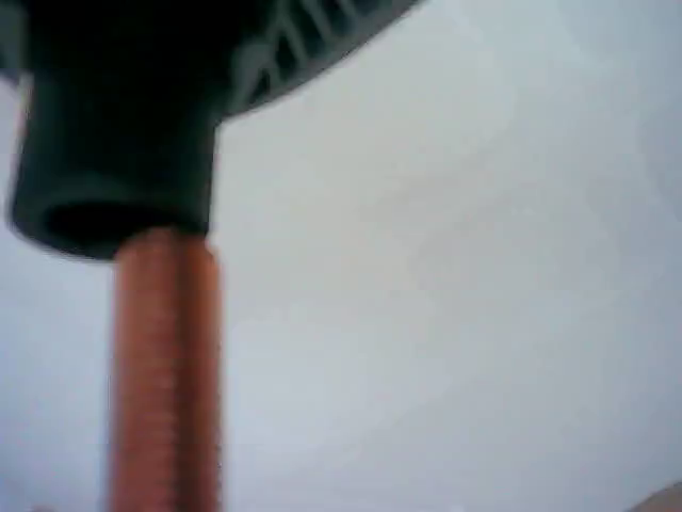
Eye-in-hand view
Need depth of point (104,152) from the camera. -> About 5.5 cm.
Say the depth of point (128,179). -> It's roughly 5.5 cm from the lens.
If you stretched a string from point (104,152) straight to point (128,179), how long would it be? -> About 0.4 cm apart.
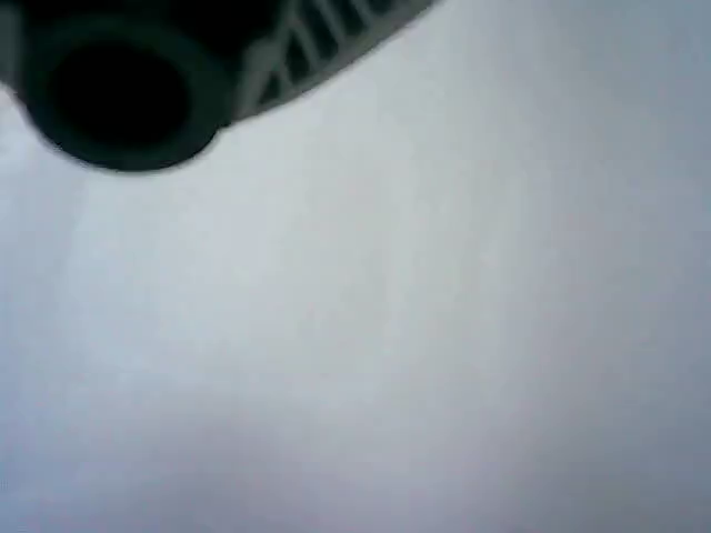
Need depth of point (131,279) from the camera. -> About 20.8 cm.
Say the depth of point (583,38). -> It's roughly 17.1 cm from the lens.
If you stretched a string from point (643,50) straight to point (131,279), how long would it be? -> About 21.1 cm apart.
